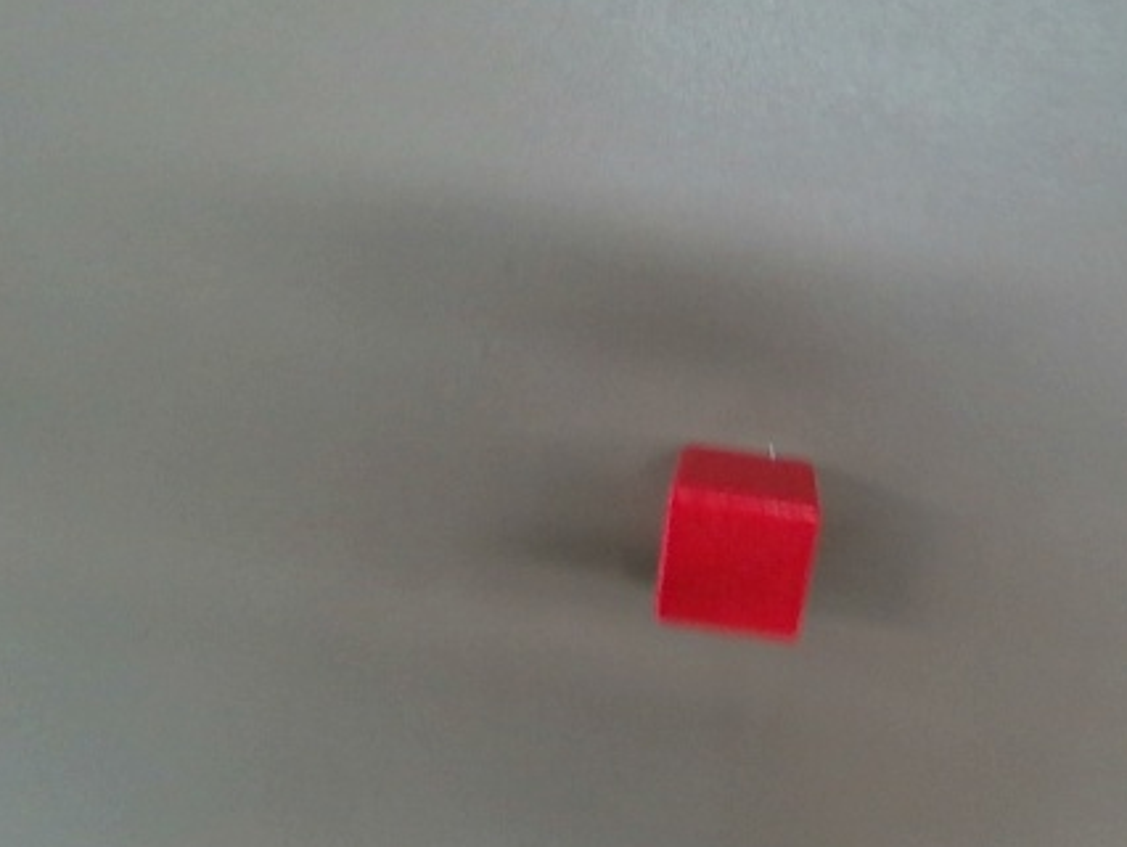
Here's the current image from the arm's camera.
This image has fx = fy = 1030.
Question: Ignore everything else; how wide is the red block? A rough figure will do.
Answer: I'd say 2 in.

